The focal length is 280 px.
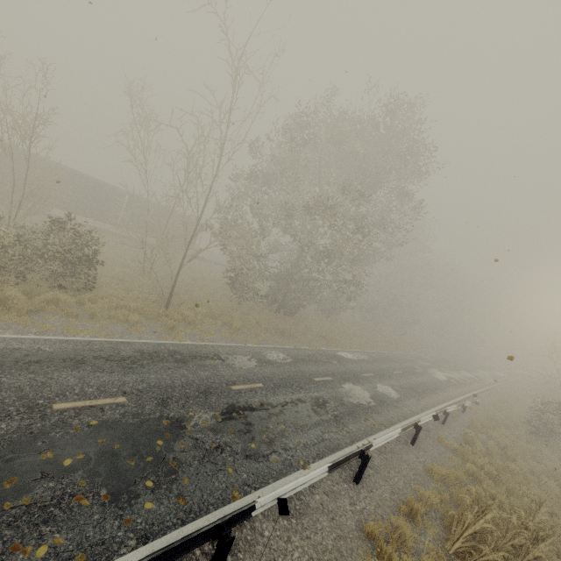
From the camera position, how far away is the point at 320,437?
9242mm

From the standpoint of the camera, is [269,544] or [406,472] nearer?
[269,544]

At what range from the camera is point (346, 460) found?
7.54m

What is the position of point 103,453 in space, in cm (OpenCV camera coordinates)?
(-357, 350, 568)

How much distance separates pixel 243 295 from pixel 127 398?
1417 centimetres

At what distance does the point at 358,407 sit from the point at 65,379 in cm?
1098

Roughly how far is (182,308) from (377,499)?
40.7ft

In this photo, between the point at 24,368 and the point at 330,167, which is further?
the point at 330,167

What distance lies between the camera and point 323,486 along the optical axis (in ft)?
24.4

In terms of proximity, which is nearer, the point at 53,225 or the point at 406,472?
the point at 406,472

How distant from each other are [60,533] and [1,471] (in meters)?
1.53

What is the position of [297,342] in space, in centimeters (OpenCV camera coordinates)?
(121, 438, 1986)

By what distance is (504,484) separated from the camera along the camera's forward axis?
10609 mm

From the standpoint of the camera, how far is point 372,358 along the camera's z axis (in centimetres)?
2258

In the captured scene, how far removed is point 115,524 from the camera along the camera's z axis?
182 inches

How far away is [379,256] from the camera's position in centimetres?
2517

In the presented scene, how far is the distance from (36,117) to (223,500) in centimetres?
1632

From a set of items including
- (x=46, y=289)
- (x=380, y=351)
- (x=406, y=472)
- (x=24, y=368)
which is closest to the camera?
(x=24, y=368)

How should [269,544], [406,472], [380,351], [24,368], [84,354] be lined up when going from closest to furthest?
[269,544], [24,368], [84,354], [406,472], [380,351]
